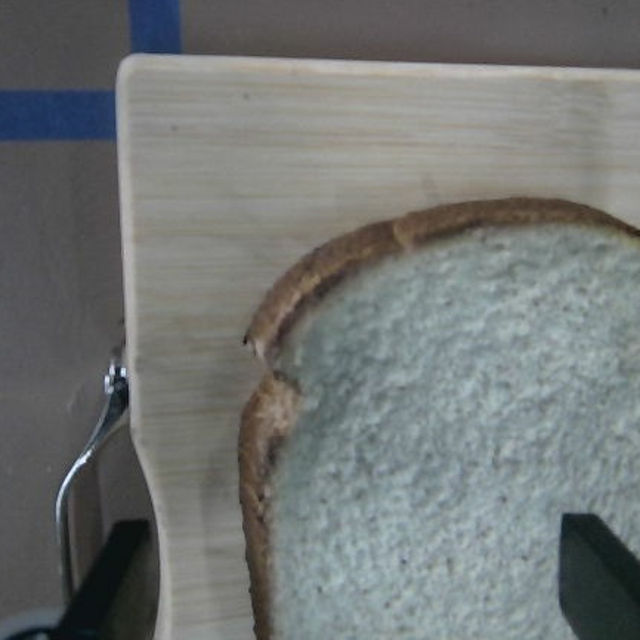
| left-right and up-down from the gripper's centerline to the bread | Right by 25 millimetres and up by 37 millimetres |
| measured depth of the bread | 148 millimetres |
